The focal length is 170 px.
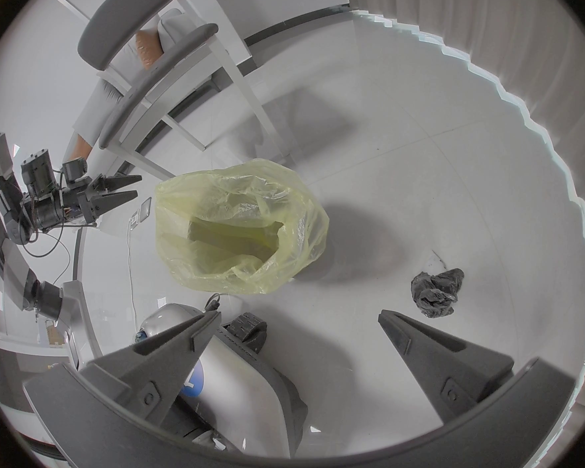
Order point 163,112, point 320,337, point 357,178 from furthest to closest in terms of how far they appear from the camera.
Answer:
point 357,178, point 320,337, point 163,112

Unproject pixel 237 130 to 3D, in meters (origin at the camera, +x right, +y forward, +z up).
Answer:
(-0.257, 0.702, 0.476)

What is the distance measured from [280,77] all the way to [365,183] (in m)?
0.804

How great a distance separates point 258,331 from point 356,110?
2.524ft

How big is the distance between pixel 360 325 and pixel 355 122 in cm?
62.3

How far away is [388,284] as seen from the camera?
375 millimetres

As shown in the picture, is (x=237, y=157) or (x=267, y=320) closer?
(x=267, y=320)

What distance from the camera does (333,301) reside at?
41.2 cm

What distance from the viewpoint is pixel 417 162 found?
40.1 cm

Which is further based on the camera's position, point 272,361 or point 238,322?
point 272,361

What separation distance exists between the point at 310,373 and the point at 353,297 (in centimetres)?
24.4

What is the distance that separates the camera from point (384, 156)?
1.447 feet

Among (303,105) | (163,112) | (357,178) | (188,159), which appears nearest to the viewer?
(163,112)

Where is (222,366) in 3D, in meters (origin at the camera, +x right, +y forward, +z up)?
(-0.117, 0.232, -0.220)

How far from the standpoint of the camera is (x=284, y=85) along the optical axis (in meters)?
0.684

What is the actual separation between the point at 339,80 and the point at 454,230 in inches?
29.25

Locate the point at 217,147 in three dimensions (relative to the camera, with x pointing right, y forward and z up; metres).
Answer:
(-0.360, 0.724, 0.407)

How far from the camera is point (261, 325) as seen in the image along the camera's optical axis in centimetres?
40.8

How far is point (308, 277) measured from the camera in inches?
17.65

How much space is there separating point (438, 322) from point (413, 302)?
0.092 metres

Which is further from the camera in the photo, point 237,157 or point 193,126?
point 193,126

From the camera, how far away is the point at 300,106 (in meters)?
0.606

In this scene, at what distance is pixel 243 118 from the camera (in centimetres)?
71.5
